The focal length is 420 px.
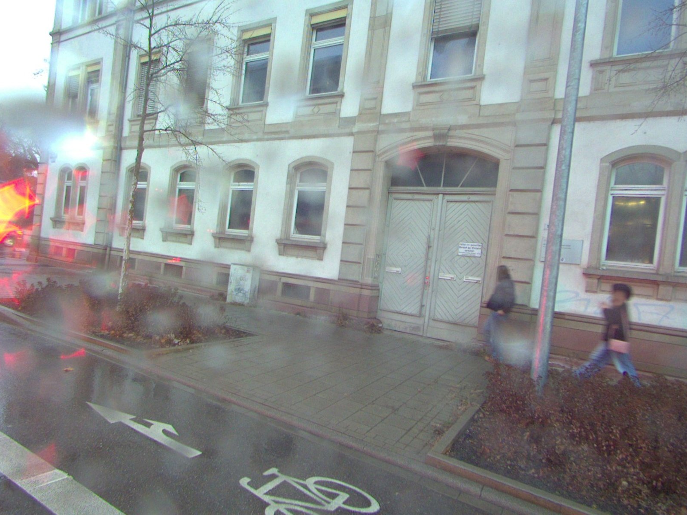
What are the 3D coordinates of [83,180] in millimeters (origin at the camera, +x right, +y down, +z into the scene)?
(-10187, -2916, 16157)

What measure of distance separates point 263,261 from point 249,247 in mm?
651

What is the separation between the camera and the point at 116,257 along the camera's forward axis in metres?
14.6

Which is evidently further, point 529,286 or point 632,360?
point 529,286

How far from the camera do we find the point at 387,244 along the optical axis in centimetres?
1024

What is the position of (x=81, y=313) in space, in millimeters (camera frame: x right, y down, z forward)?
(-4326, 888, 6748)

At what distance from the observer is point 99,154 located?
15.3m

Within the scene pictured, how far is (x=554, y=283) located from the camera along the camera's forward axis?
8.13 m

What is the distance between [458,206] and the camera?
9512 mm

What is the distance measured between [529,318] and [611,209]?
7.76 feet

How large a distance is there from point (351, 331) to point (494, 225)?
12.2 feet

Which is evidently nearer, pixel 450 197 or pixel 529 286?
pixel 529 286

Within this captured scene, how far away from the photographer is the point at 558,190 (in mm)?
8221

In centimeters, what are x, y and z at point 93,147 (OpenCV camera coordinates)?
(-935, -395, 1547)

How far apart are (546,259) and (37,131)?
1645 cm

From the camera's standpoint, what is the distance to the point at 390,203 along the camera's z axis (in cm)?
1030

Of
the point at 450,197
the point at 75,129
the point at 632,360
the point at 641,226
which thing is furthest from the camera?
the point at 75,129

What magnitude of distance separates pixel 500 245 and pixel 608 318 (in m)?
2.59

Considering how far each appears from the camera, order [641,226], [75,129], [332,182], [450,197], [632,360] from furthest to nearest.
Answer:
[75,129] → [332,182] → [450,197] → [641,226] → [632,360]

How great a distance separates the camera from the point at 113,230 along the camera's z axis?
1483 cm

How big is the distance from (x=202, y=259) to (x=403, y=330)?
255 inches

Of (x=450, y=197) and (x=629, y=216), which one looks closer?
(x=629, y=216)

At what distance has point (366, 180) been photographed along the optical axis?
32.9ft
